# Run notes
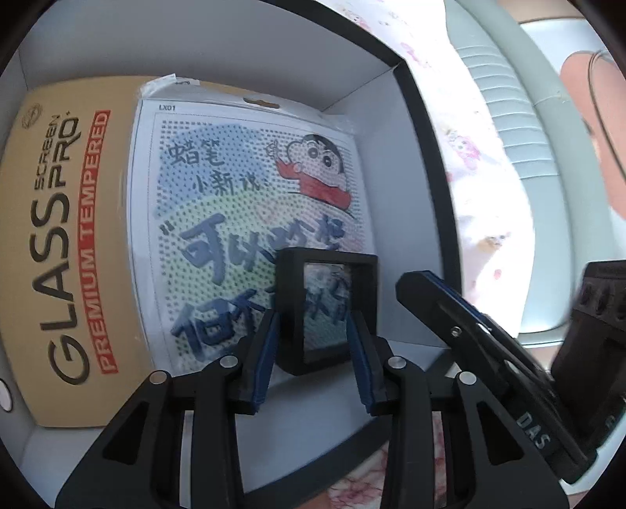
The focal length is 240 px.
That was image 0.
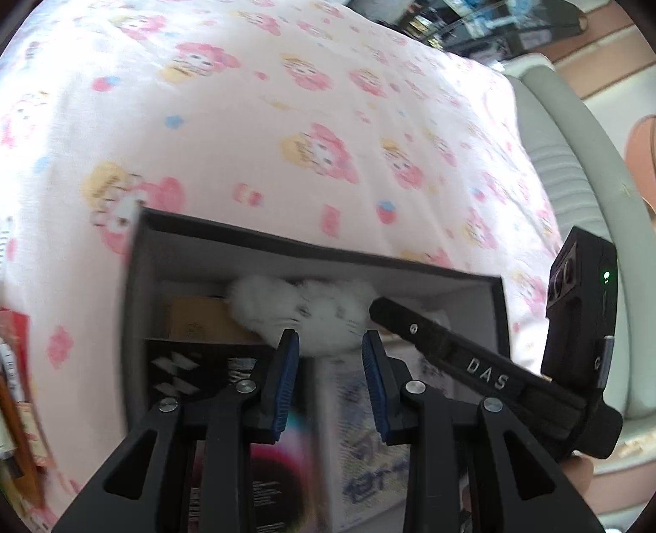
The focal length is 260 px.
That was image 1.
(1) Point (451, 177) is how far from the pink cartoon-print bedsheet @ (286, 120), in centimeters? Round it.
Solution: 34 cm.
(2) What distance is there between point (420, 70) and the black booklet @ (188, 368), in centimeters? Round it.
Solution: 91 cm.
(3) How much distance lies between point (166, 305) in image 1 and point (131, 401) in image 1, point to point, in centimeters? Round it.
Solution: 10 cm.
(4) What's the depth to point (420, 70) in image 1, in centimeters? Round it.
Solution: 61 cm.
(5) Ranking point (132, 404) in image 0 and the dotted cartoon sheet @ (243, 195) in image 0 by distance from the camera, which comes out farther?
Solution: The dotted cartoon sheet @ (243, 195) in image 0.
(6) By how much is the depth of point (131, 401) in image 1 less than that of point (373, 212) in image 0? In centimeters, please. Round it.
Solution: 16 cm.
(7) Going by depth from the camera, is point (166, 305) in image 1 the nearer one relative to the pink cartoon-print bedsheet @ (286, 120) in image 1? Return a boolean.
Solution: True
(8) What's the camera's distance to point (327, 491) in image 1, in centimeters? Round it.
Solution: 15 cm.
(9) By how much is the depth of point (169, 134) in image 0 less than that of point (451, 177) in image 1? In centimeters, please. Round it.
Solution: 33 cm.
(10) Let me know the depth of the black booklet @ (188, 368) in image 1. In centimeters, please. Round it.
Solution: 13 cm.
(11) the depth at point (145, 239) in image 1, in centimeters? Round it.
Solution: 9 cm.
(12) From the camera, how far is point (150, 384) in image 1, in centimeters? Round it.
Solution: 11 cm.
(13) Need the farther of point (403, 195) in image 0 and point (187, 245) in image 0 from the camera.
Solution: Point (403, 195) in image 0.
